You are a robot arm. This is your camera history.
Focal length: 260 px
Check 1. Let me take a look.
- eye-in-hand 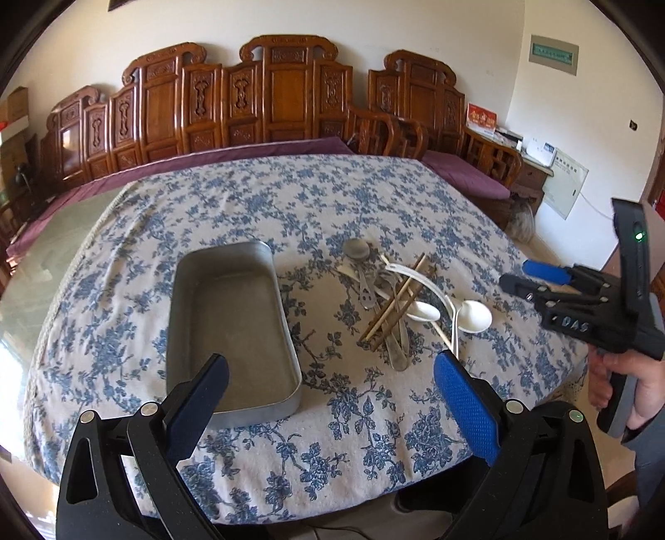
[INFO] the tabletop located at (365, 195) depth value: 55.3 centimetres
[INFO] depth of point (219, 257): 31.2 centimetres
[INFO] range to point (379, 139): 92.3 centimetres
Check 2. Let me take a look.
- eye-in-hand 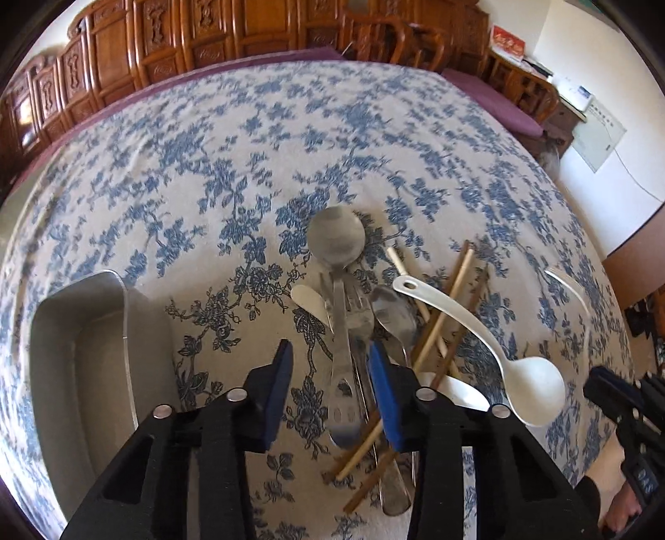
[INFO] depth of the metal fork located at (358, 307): 16.4 centimetres
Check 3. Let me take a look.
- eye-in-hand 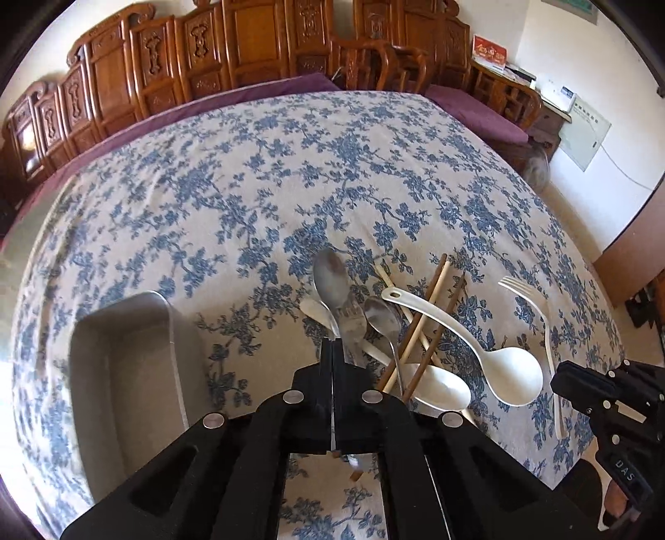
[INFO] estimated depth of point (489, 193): 31.6 centimetres
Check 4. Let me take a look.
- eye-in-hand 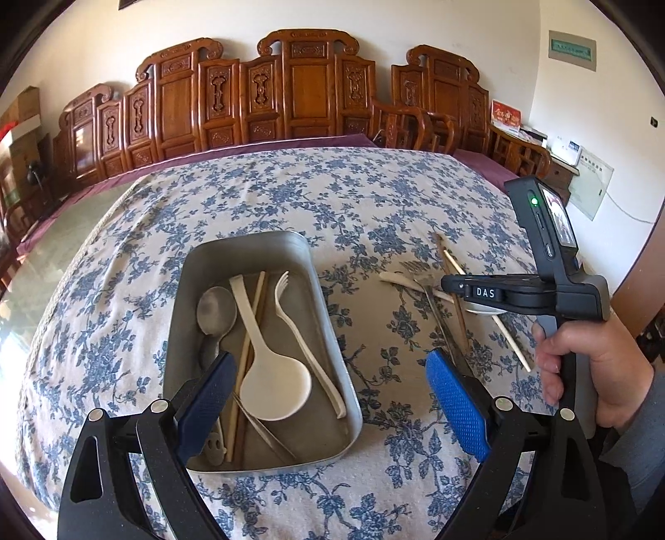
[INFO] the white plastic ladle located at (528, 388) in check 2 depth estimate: 14.1 centimetres
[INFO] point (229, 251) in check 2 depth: 18.2 centimetres
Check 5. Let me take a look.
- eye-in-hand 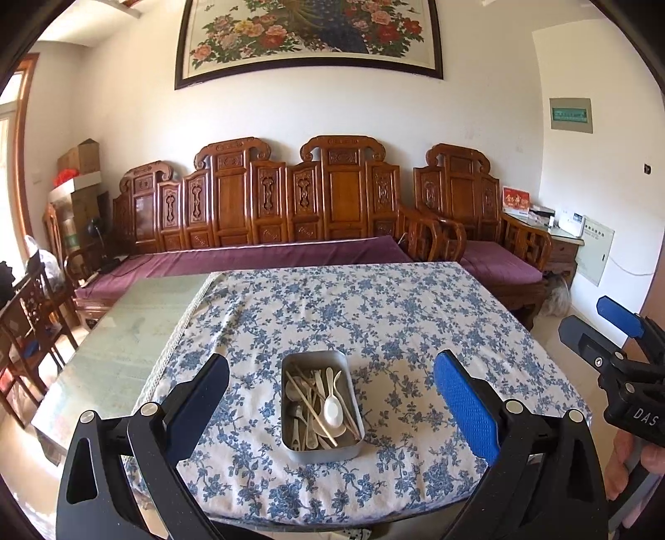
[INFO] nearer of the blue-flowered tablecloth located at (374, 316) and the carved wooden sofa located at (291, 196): The blue-flowered tablecloth
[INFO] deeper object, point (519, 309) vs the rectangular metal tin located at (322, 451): Point (519, 309)
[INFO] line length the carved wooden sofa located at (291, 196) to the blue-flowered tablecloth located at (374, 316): 108.0 centimetres
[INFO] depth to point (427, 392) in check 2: 7.5 centimetres
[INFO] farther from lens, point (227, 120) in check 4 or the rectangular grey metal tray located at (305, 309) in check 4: Point (227, 120) in check 4
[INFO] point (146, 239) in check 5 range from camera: 147.4 centimetres
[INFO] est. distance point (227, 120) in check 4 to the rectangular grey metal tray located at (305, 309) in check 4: 126.1 centimetres
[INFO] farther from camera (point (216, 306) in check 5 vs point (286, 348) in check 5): Point (216, 306) in check 5
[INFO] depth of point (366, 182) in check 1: 60.4 centimetres
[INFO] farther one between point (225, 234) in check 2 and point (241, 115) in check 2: Point (241, 115) in check 2
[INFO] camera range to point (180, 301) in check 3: 21.2 centimetres
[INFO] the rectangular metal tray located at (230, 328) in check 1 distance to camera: 28.4 centimetres
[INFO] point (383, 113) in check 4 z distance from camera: 101.1 centimetres
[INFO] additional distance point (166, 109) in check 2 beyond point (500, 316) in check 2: 11.6 centimetres
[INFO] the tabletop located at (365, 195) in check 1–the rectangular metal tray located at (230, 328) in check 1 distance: 41.9 centimetres
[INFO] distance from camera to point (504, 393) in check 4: 18.4 centimetres
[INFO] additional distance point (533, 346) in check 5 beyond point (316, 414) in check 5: 11.7 centimetres
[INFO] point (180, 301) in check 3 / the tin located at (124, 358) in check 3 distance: 8.4 centimetres
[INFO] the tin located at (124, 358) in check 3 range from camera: 17.5 centimetres
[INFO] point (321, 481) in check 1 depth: 17.7 centimetres
